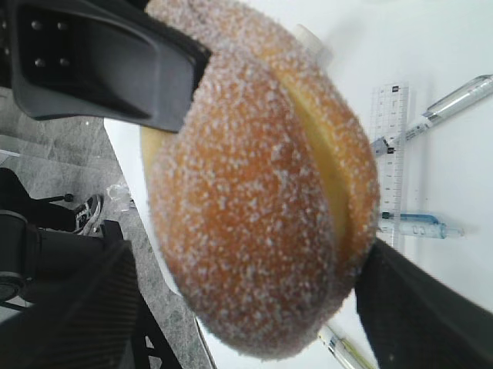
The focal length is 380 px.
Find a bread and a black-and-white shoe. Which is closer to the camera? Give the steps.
Bread: at (263, 188), depth: about 8.3 cm
Black-and-white shoe: at (88, 211), depth: about 213.8 cm
Depths: 8.3 < 213.8
Closer: bread
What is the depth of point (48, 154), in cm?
282.1
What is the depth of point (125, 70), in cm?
10.1
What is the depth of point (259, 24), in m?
0.091
